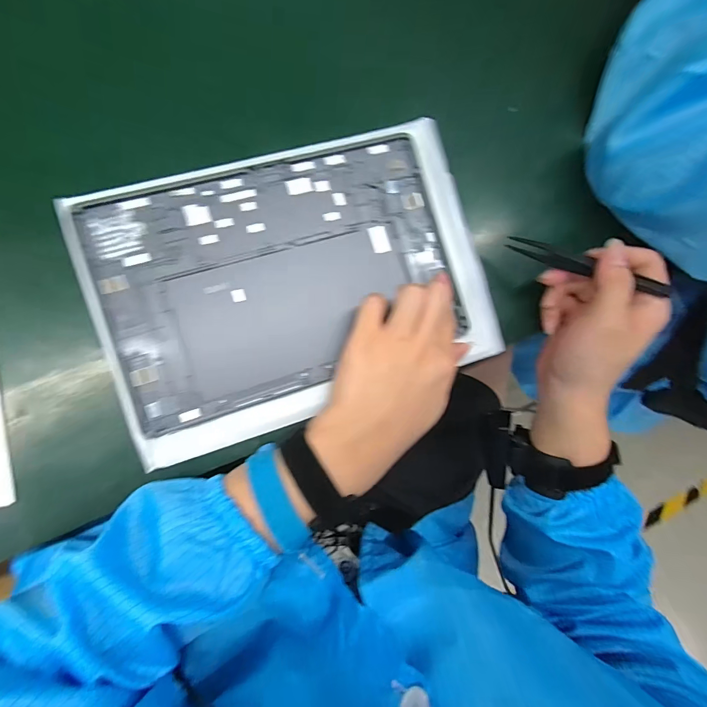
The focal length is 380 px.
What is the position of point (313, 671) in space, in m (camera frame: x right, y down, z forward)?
(-0.023, 0.181, 0.216)

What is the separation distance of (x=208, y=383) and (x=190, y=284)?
7.3 centimetres

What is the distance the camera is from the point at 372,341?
0.830 ft

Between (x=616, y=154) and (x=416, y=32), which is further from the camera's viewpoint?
(x=416, y=32)

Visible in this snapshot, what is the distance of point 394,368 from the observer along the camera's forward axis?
0.247 metres

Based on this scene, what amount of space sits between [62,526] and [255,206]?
0.866 feet

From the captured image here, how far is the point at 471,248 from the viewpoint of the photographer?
309 mm

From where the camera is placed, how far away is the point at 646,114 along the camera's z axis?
0.281 m

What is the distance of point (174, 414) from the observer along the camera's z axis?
0.270 m

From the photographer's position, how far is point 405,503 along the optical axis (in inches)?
16.78

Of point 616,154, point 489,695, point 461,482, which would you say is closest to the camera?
point 489,695

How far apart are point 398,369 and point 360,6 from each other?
34.3 cm

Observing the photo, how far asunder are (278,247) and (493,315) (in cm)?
18.0

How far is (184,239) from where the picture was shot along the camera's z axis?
276 mm

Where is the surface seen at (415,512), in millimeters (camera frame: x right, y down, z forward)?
(69, 178, 426)

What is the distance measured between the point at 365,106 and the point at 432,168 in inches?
5.66

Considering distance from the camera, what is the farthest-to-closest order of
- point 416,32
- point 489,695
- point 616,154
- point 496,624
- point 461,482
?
point 461,482
point 416,32
point 616,154
point 496,624
point 489,695

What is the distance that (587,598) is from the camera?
0.306 m

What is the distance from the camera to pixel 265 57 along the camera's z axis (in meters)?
0.364

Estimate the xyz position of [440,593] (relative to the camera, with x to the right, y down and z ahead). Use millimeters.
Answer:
(51, 139, 221)

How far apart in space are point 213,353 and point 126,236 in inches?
3.98

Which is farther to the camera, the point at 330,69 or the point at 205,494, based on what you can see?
the point at 330,69

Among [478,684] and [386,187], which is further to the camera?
[386,187]
